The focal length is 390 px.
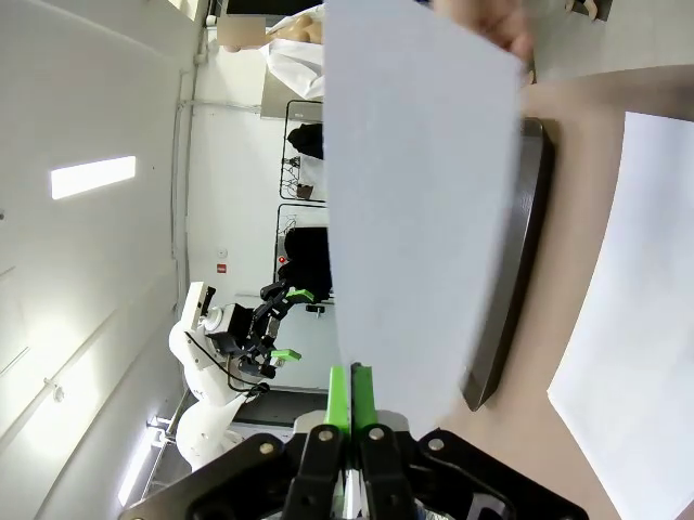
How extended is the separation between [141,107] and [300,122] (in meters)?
1.70

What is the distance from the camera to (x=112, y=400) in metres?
2.71

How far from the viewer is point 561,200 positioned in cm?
38.1

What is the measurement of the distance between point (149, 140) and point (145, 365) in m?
2.17

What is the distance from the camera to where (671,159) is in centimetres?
22.0

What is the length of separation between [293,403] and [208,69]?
4221 mm

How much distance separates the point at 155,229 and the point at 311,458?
13.135 ft

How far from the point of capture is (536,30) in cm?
174.7

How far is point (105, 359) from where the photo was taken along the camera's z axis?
2.60 metres

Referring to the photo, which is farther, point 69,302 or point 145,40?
point 145,40

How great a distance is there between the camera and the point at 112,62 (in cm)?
221.2

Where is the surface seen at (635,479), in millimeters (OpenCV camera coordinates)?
(229, 166, 221)

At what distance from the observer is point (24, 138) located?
4.862 ft

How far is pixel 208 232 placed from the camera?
14.295 ft

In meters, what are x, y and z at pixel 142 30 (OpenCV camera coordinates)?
(-1.739, -2.027, 2.498)

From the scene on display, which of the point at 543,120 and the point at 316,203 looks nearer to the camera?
the point at 543,120

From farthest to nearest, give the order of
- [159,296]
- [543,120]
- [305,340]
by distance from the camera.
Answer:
[305,340] → [159,296] → [543,120]
